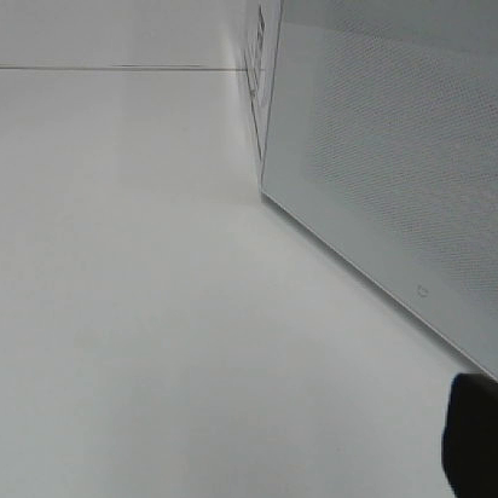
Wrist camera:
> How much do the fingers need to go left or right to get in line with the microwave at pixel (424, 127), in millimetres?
135 mm to the right.
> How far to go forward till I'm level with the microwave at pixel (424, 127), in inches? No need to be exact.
10 in in the pointing direction.
